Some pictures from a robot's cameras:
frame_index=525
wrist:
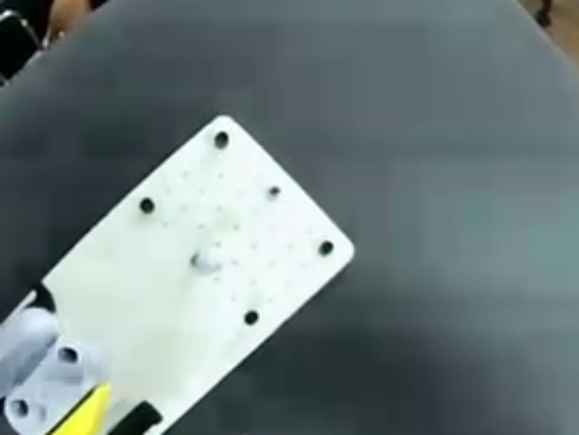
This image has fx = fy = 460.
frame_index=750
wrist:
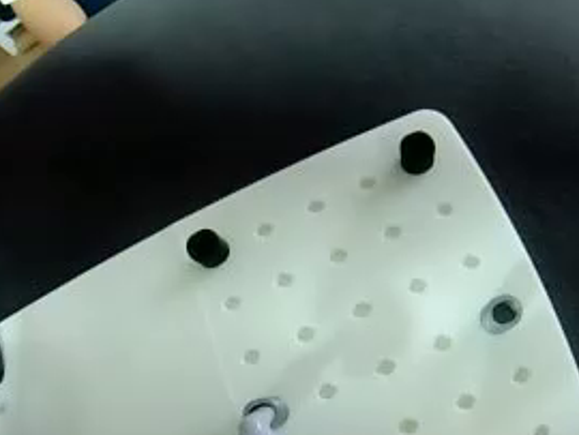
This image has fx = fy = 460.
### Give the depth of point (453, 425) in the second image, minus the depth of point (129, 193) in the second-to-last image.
-23.6 cm

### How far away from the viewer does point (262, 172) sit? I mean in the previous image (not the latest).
Approx. 36.9 cm

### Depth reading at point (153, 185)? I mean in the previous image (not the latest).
Approx. 35.6 cm

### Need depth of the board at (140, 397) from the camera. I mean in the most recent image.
Approx. 14.9 cm

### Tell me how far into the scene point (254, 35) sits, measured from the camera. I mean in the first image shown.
Approx. 40.0 cm

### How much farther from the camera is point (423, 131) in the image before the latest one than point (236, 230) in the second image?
23.6 cm

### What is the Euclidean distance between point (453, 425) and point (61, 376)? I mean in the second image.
Approx. 15.1 cm

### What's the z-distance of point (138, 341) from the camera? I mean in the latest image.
Approx. 15.8 cm

